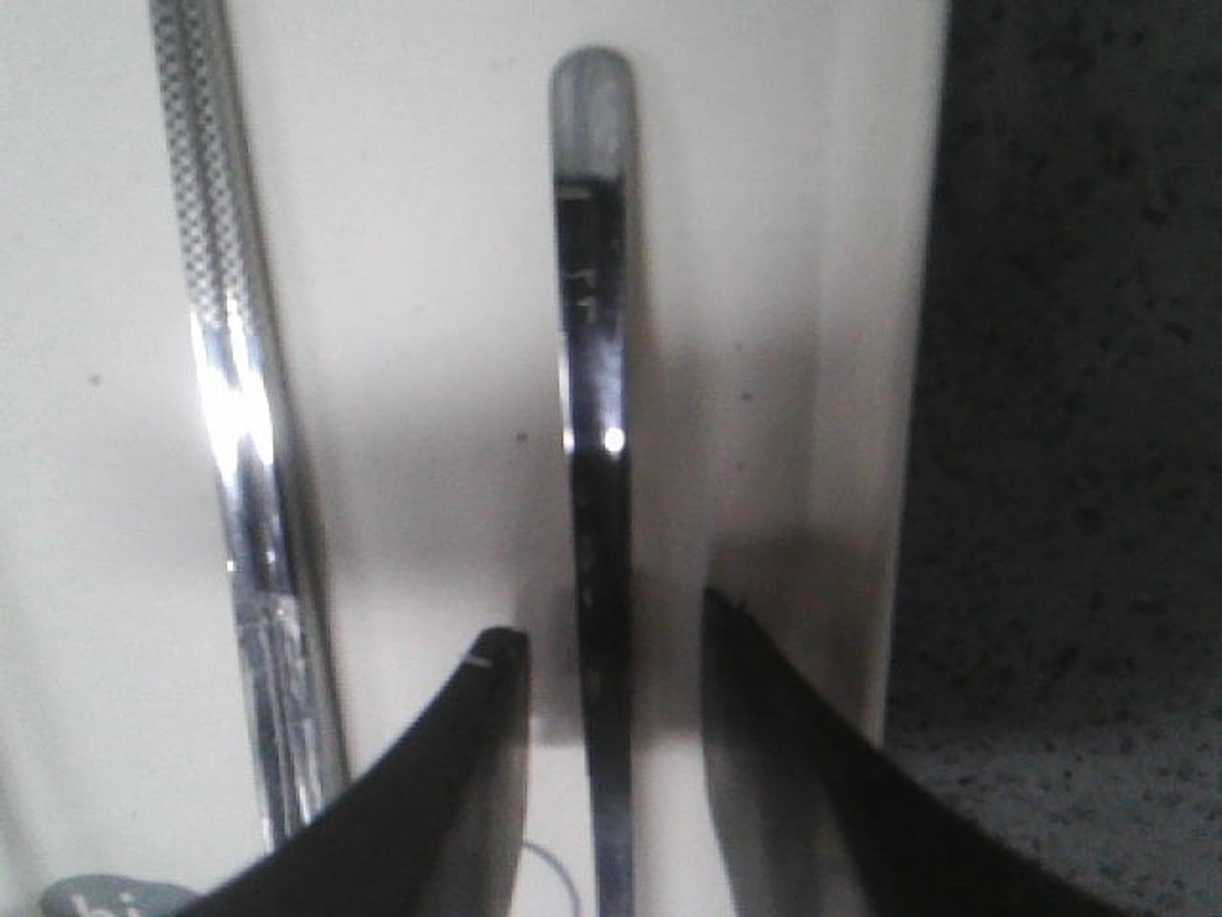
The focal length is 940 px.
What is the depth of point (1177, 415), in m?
0.112
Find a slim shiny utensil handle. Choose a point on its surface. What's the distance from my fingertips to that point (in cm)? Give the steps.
Where the fingertips would meet: at (629, 694), depth ≈ 11.7 cm
Slim shiny utensil handle: at (291, 705), depth ≈ 13.5 cm
Ahead = object depth − fingertip depth = 13.5 − 11.7 = 1.8 cm
Right of the fingertips ≈ -4.8 cm
Down from the fingertips ≈ 0.7 cm
Straight-line distance = √(ahead² + right² + down²) = √(1.8² + (-4.8)² + 0.7²) = 5.2 cm
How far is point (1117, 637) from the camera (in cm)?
12.1
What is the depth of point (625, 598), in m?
0.124
